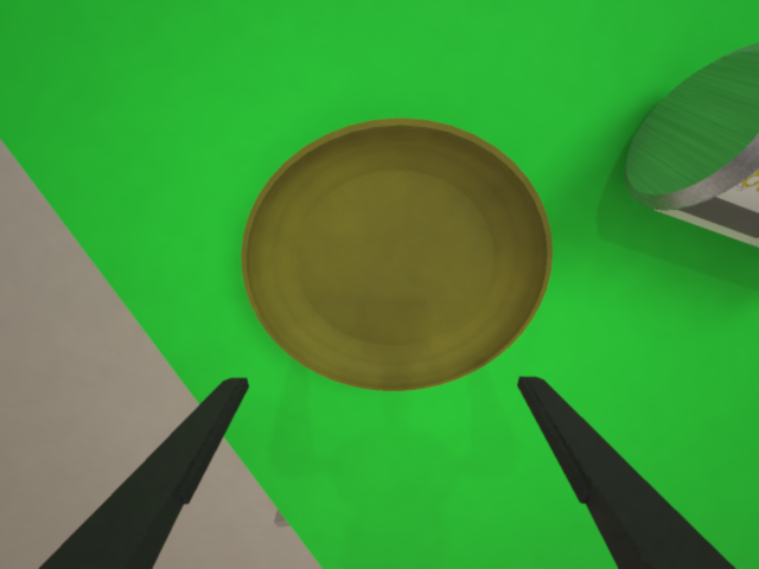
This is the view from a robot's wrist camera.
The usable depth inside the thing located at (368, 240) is 1.6 cm.
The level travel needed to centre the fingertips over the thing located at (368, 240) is 0.8 cm.
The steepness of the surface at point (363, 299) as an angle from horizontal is 0 deg.
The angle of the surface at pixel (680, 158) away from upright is 0 deg.
